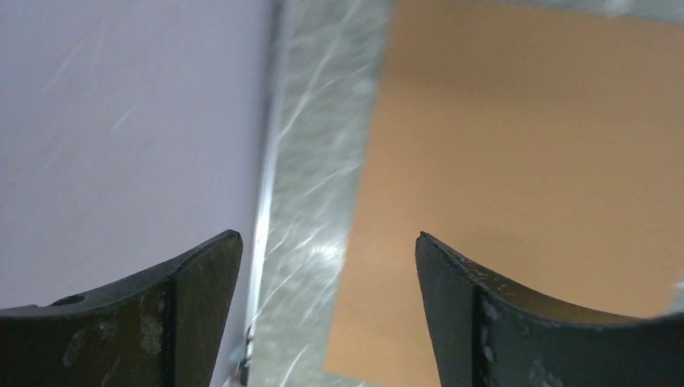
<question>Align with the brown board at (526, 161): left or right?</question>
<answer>right</answer>
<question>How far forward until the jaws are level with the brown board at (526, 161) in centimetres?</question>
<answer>14.7 centimeters</answer>
